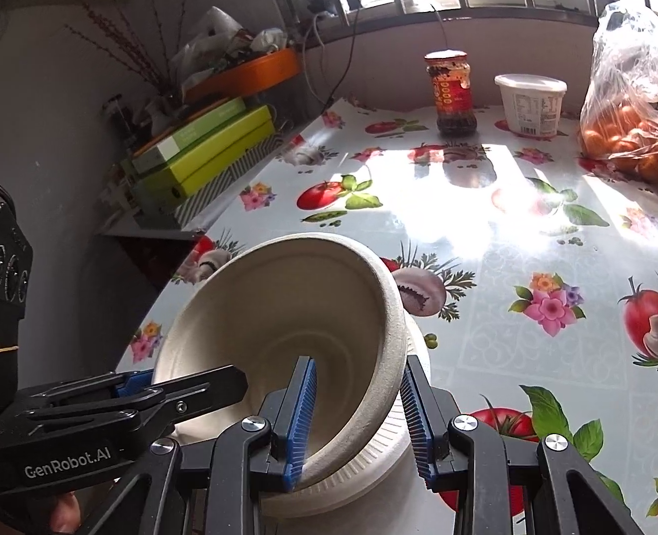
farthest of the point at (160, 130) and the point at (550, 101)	the point at (160, 130)
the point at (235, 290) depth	17.1cm
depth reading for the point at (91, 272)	82.3cm
